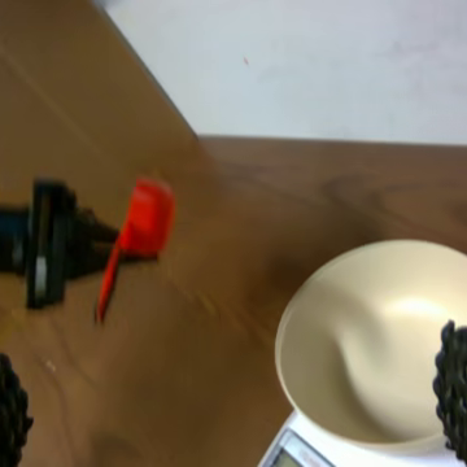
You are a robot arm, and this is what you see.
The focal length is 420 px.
To slide the bowl seen at 370,310 to the nearest side edge of the photo, which way should it move, left or right?
Right

Would the NumPy slice img[:, img.shape[1] // 2:] include the part of the scale seen at 304,446?
Yes

